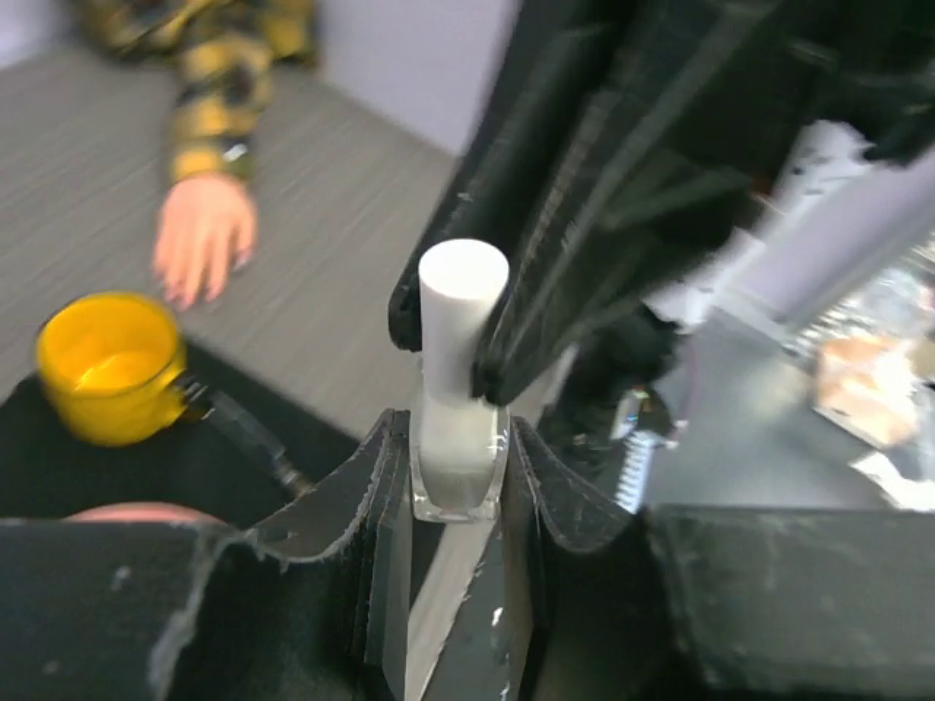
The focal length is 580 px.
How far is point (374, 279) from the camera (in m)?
0.628
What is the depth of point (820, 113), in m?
0.127
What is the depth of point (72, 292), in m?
0.504
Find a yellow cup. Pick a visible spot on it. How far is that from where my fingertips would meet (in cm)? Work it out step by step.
Where the fingertips would meet: at (455, 423), depth: about 14.9 cm
Yellow cup: at (111, 351), depth: about 45.9 cm
Forward = object depth - fingertip depth = 45.9 - 14.9 = 31.0 cm
Right of the fingertips: about -28.5 cm
Down from the fingertips: about -2.0 cm
Distance = sqrt(forward^2 + right^2 + down^2) = sqrt(31.0^2 + (-28.5)^2 + (-2.0)^2) = 42.2 cm
